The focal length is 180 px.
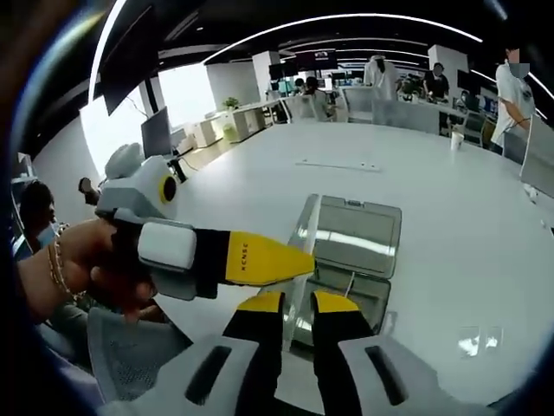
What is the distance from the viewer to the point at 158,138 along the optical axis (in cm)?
64.5

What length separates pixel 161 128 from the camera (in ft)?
2.01

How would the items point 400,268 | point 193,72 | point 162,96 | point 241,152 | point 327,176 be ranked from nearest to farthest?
point 400,268
point 327,176
point 241,152
point 162,96
point 193,72

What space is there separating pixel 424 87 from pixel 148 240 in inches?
159.90

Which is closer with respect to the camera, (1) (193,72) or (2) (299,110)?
(2) (299,110)

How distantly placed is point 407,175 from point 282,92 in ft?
13.07

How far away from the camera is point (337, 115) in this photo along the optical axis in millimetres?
2154

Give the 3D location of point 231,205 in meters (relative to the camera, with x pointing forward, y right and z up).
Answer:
(0.483, -0.163, 0.016)

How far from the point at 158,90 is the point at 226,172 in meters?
4.61

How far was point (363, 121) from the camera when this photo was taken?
5.300 ft

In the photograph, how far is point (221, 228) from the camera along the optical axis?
16.39 inches

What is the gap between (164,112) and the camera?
0.57 metres

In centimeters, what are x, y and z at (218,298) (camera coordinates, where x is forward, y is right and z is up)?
(27.0, -12.4, -14.8)

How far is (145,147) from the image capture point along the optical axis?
0.73 meters

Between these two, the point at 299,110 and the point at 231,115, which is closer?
the point at 299,110

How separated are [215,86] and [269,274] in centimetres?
580.2

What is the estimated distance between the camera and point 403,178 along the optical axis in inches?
17.72
